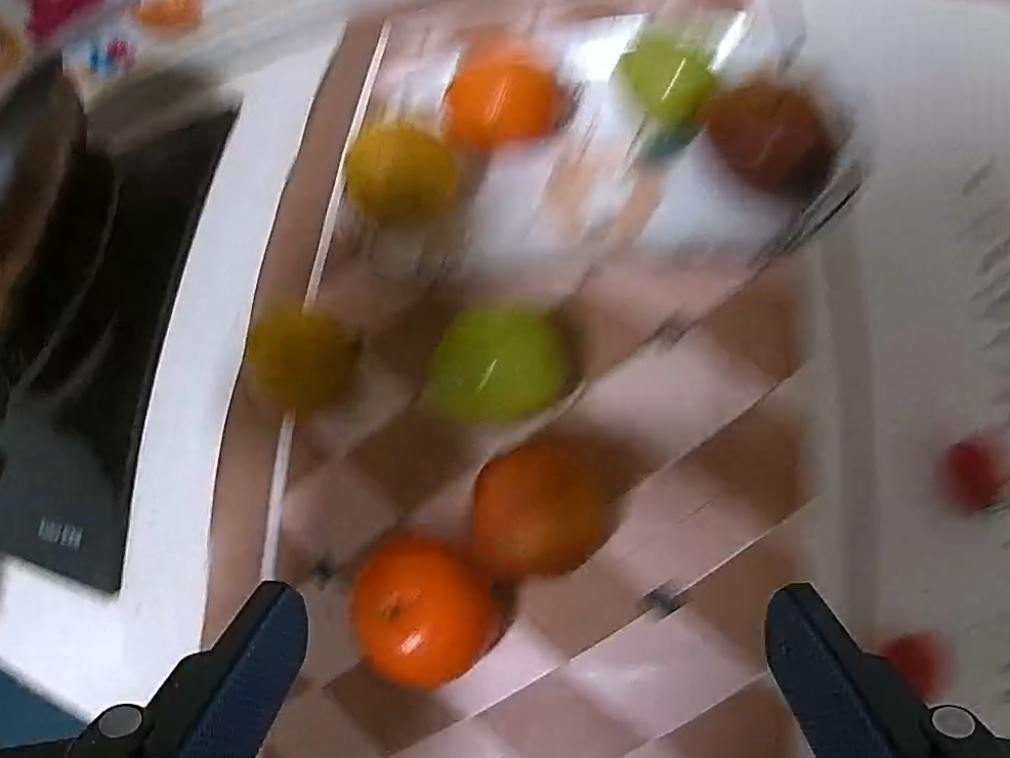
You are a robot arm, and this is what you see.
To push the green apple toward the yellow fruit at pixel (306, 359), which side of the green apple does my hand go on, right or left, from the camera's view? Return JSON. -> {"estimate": "right"}
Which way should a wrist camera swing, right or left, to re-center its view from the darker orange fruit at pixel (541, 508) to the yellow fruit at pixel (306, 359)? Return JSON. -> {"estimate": "left"}
